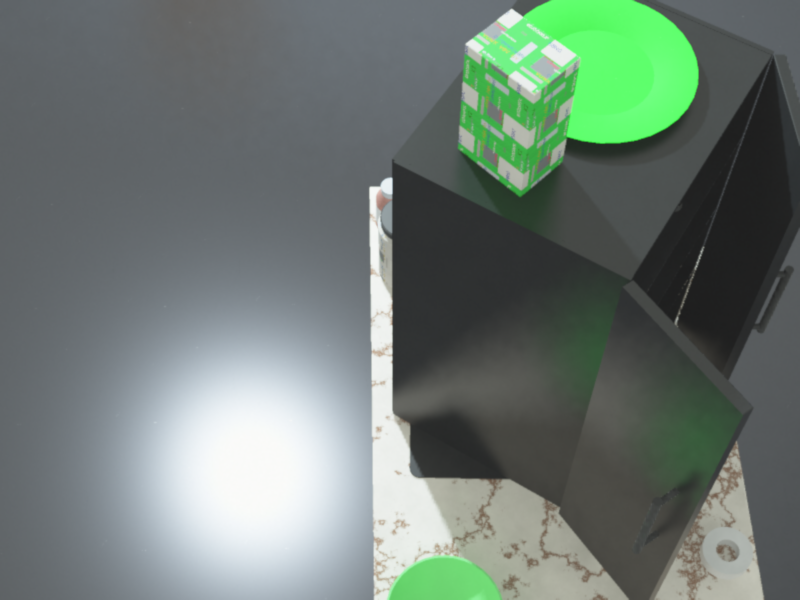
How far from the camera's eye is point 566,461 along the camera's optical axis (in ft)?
5.58

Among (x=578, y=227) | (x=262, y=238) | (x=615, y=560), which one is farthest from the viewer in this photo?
(x=262, y=238)

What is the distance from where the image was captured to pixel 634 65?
57.44 inches

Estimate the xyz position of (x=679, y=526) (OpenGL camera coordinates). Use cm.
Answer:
(31.9, -25.8, -148.9)

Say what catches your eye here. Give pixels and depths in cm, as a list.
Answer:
- plate (621,67): 145.7 cm

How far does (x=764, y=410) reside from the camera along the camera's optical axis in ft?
9.19

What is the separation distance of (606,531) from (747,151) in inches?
20.30

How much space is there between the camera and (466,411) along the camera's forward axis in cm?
175.3

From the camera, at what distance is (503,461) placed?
1.81 m

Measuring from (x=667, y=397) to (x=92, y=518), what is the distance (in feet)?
5.35

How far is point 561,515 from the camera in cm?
180.6

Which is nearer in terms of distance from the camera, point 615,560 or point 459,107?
point 459,107

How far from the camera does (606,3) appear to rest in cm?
149.7

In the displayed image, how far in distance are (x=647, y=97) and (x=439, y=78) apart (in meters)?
1.89

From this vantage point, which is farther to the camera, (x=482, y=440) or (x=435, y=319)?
(x=482, y=440)

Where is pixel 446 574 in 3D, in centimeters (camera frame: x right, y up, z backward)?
(6.2, -36.8, -175.0)

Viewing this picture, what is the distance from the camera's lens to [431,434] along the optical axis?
6.151 ft

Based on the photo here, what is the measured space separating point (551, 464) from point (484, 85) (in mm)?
632
